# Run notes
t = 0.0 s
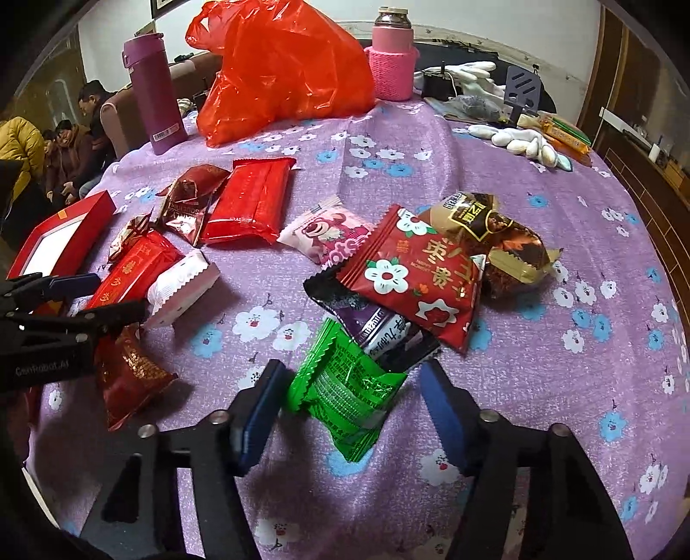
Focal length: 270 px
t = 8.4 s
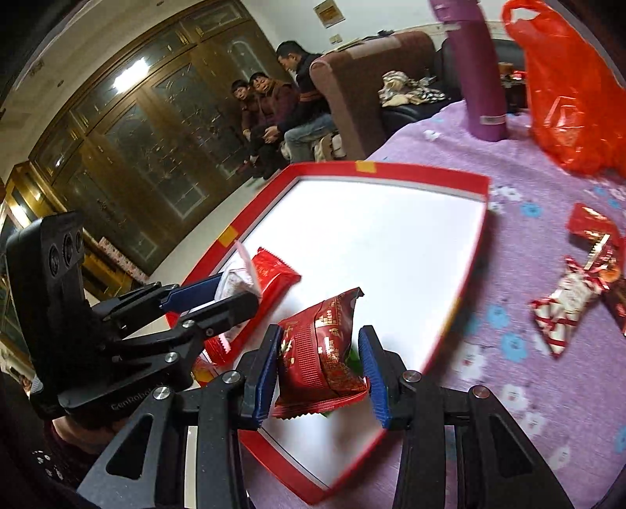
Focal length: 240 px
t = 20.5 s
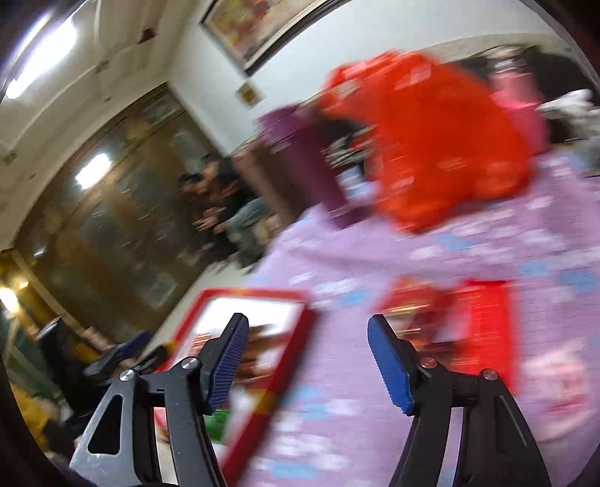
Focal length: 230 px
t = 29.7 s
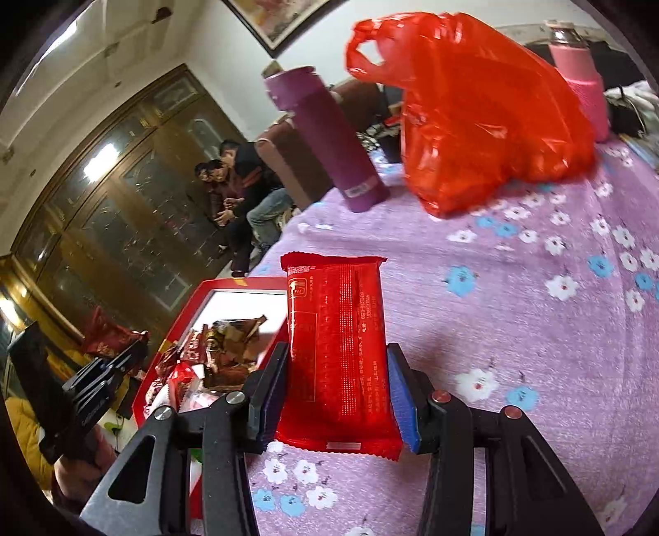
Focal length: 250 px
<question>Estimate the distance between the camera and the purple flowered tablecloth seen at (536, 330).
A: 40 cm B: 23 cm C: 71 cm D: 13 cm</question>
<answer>D</answer>
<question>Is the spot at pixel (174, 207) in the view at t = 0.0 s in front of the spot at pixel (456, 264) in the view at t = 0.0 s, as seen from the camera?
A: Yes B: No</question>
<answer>B</answer>
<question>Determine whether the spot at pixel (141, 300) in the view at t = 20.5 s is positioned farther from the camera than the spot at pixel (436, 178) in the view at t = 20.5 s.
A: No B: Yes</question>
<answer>B</answer>
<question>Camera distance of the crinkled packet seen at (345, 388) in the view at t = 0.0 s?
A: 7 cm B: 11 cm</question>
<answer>B</answer>
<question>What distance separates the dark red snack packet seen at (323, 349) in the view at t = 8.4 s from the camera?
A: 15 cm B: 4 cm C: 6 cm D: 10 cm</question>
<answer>D</answer>
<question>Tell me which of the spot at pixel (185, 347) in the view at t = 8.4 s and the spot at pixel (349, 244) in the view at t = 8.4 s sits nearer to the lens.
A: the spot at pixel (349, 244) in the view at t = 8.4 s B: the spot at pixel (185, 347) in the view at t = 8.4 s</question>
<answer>B</answer>
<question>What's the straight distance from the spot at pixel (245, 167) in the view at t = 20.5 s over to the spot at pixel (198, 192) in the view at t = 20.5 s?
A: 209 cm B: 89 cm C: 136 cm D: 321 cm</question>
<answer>C</answer>
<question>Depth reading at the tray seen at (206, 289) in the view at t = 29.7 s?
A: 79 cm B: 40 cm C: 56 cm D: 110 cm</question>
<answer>B</answer>
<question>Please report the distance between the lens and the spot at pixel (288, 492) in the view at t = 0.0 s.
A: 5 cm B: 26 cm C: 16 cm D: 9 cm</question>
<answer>D</answer>
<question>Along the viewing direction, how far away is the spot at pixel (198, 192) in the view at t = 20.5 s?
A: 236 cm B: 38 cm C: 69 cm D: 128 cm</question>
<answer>A</answer>
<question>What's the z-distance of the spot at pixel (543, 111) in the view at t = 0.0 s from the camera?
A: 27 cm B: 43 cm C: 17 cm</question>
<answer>A</answer>
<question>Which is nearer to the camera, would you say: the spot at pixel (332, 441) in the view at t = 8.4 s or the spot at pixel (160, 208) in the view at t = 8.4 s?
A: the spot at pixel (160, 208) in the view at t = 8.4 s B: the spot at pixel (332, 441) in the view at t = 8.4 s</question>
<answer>B</answer>
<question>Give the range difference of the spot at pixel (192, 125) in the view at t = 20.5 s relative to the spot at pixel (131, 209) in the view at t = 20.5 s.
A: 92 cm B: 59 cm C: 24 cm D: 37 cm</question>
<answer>D</answer>
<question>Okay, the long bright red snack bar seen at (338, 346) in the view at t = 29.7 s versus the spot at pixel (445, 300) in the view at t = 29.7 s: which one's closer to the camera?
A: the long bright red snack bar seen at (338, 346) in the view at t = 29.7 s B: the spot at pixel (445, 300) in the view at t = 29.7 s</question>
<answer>A</answer>
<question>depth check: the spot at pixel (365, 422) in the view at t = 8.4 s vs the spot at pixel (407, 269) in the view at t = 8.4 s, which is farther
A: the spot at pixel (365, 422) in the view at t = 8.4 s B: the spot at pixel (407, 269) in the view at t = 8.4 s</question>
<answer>B</answer>
